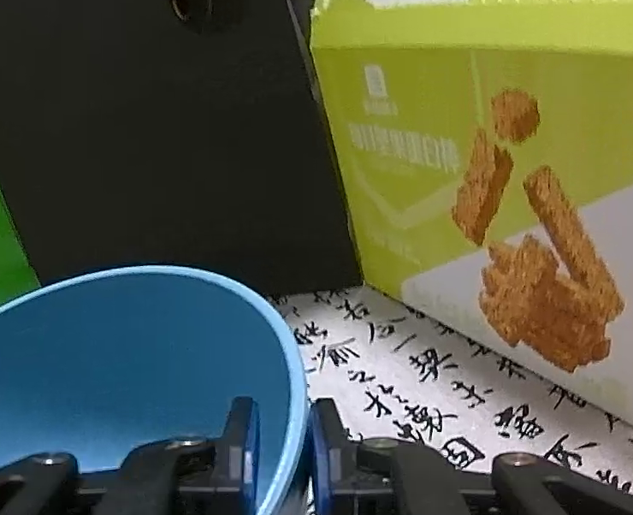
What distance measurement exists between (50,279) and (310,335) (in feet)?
0.749

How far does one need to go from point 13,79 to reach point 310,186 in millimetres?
225

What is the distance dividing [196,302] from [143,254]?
11.02 inches

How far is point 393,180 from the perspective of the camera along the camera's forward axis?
0.337 meters

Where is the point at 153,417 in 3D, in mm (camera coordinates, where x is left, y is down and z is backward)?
(53, 53, -199)

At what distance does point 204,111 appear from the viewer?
0.384 meters

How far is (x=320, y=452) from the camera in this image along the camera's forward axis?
114mm

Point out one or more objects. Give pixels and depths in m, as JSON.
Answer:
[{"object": "lime snack box", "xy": [494, 176], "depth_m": 0.267}]

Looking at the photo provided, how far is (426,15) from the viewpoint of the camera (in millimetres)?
269

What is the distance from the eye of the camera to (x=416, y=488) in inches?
3.34

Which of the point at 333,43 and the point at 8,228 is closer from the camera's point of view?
the point at 333,43

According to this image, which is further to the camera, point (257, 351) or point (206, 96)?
point (206, 96)

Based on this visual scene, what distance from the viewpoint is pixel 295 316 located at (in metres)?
0.409

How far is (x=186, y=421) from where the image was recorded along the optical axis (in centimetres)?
19.4

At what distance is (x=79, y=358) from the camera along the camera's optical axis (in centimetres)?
19.9

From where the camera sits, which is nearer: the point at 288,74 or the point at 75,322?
the point at 75,322

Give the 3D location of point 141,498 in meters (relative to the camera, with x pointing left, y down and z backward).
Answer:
(0.023, 0.033, -0.080)

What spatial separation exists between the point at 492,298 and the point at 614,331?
7.4 cm
